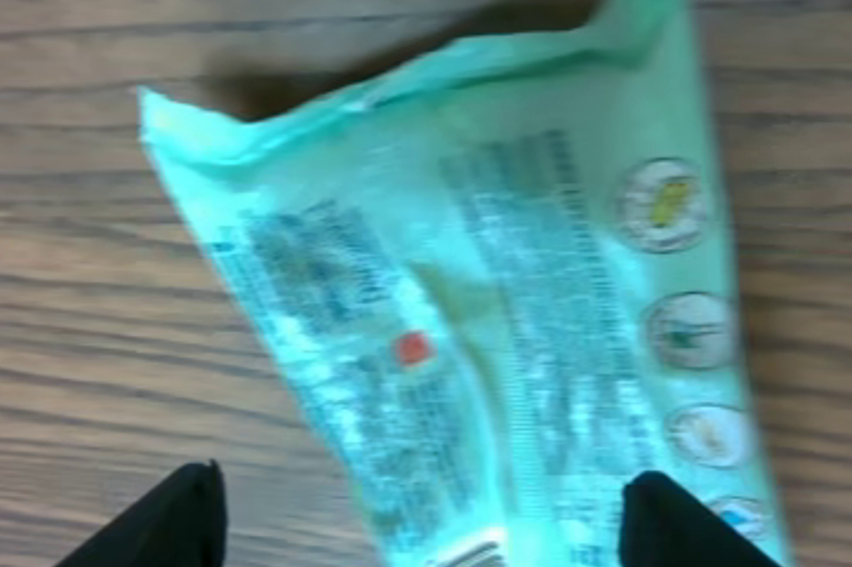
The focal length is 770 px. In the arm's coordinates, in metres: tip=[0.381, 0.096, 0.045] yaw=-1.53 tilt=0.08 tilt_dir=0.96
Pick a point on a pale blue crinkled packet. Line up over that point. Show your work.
Pale blue crinkled packet: pixel (462, 227)
Spot straight below the gripper: (443, 377)
Error right in the picture ≈ 0.003 m
Error up in the picture ≈ 0.026 m
Picture right, in the arm's axes = (cos(yaw), sin(yaw)) = (cos(-1.53), sin(-1.53)) = (0.041, -0.999)
Picture up, in the arm's axes = (-sin(yaw), cos(yaw)) = (0.999, 0.041)
Move = error right × picture right + error up × picture up = 0.003 × (0.041, -0.999) + 0.026 × (0.999, 0.041) = (0.026, -0.002) m
New position = tip + move = (0.381, 0.096) + (0.026, -0.002) = (0.407, 0.094) m
Length of the move = √(0.026² + (-0.002)²) = 0.026 m
Lined up already (within 0.02 m)? 0.026 ≥ 0.02, so no
